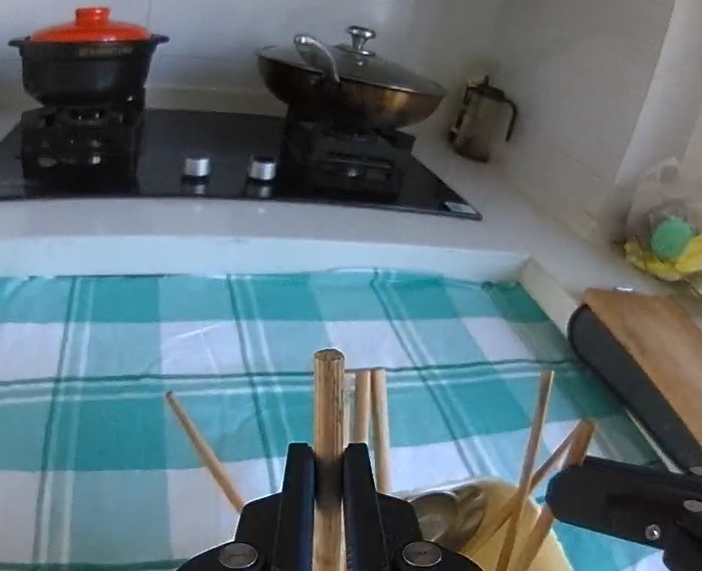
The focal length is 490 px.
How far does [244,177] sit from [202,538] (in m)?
0.492

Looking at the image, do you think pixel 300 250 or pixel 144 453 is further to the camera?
pixel 300 250

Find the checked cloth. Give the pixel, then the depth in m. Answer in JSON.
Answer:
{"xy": [10, 427], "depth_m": 0.309}

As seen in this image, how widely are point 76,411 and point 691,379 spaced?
638mm

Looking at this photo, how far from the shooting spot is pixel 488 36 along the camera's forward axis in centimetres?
106.1

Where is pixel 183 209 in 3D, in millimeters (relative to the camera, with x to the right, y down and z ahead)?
(-195, -93, 552)

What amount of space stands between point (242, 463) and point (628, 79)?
861 mm

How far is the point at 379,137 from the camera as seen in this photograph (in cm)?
78.0

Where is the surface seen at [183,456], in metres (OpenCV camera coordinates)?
(-0.126, 0.128, 0.340)

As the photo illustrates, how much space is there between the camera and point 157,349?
1.401 feet

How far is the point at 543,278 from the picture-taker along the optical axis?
0.651m

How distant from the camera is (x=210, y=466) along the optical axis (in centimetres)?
32.3

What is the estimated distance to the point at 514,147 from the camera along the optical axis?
101.7cm

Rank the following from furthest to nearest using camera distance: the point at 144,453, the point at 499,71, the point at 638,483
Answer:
the point at 499,71, the point at 144,453, the point at 638,483

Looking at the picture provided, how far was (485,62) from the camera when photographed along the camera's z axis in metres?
1.097

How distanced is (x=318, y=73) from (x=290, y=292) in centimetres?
30.9

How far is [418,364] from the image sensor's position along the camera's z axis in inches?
19.66

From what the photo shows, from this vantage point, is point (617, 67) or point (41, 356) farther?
point (617, 67)
